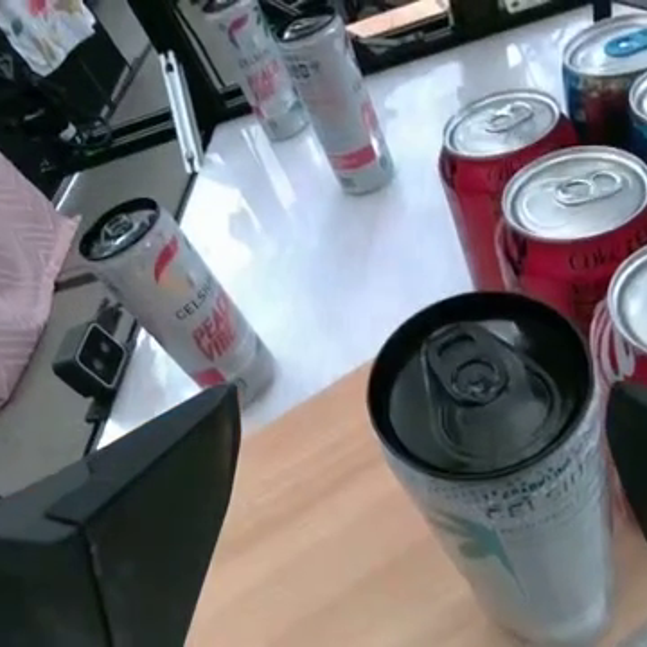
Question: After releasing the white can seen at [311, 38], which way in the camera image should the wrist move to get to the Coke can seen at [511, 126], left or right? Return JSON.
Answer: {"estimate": "right"}

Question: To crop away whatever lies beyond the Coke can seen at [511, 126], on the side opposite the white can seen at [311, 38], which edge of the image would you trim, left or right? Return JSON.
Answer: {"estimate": "right"}

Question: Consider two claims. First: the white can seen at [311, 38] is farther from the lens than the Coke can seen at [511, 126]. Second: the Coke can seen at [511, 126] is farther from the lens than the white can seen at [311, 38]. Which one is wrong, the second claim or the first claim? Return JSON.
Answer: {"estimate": "the second claim"}

